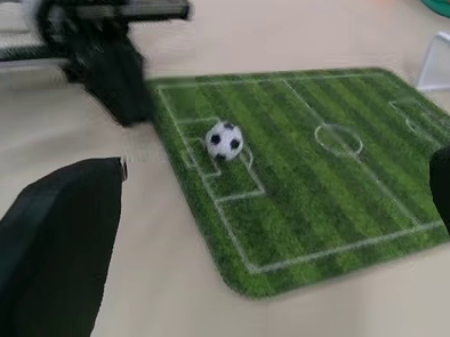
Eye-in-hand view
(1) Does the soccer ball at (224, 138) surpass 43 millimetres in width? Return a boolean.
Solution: False
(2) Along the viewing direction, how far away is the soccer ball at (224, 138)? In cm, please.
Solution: 25.6
